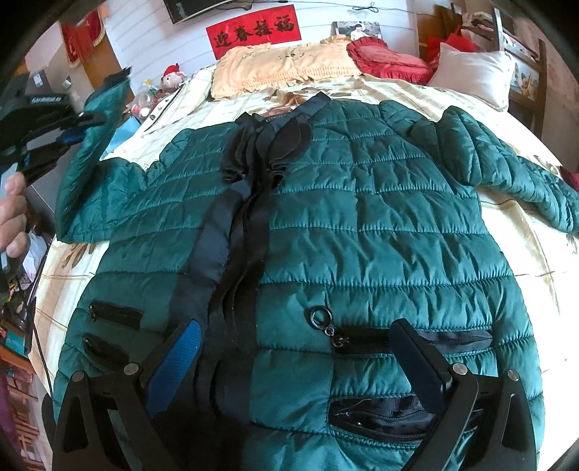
What's the depth of the point at (194, 326) in this frame?
10.4 centimetres, roughly.
If I'm looking through this camera, how far away is the point at (141, 244)?
Its depth is about 20.3 centimetres.
Which one is farther, camera-wise: the zipped pocket at (366, 341) or the point at (211, 283)?
The point at (211, 283) is more distant.
Taking depth into account, what's the distance between the dark teal quilted jacket at (362, 224) and the point at (337, 380)?
Roughly 11.2 centimetres in a straight line.
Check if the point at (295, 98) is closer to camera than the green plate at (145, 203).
I don't see the green plate anywhere in the frame.
